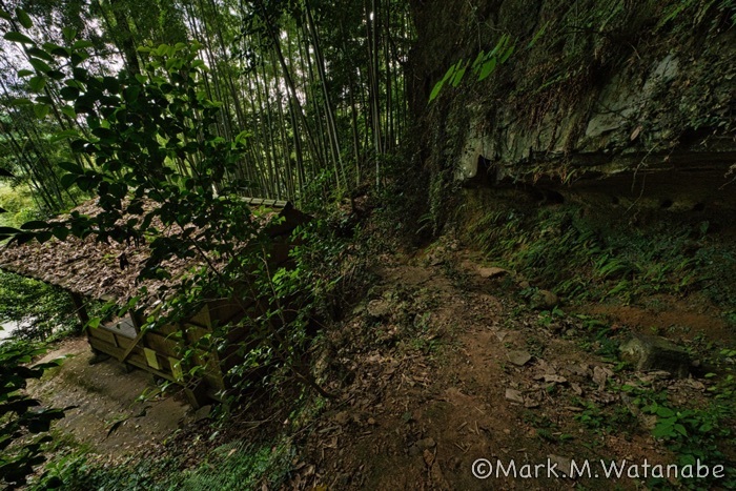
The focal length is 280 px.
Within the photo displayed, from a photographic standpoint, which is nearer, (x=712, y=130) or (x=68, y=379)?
(x=712, y=130)

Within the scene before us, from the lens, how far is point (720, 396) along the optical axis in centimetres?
180

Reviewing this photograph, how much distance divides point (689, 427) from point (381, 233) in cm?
450

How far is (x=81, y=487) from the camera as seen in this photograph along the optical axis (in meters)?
3.25

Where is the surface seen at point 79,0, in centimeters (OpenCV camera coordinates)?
(-617, -524, 604)

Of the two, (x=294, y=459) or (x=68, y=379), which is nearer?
(x=294, y=459)

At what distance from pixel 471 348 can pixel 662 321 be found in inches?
65.1

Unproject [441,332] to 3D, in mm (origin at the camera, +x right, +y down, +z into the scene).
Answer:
(777, 928, 3002)

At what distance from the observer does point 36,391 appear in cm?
692

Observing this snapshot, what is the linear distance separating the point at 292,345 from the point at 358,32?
5.86 meters

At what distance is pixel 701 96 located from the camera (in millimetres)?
2096

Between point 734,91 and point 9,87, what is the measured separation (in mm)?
14240

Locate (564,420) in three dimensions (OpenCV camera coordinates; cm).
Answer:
(132, 118, 190)

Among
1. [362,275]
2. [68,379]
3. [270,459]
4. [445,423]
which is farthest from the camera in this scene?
[68,379]

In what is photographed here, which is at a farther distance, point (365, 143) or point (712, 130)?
point (365, 143)

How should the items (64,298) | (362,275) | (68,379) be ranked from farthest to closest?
(64,298) > (68,379) > (362,275)

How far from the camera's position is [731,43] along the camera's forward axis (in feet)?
6.51

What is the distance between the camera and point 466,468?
1.74 m

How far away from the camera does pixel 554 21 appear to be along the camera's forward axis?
3307 mm

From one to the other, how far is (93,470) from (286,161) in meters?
7.01

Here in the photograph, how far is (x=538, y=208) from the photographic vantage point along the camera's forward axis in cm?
393

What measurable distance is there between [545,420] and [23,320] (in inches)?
509

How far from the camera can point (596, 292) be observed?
2.97 metres
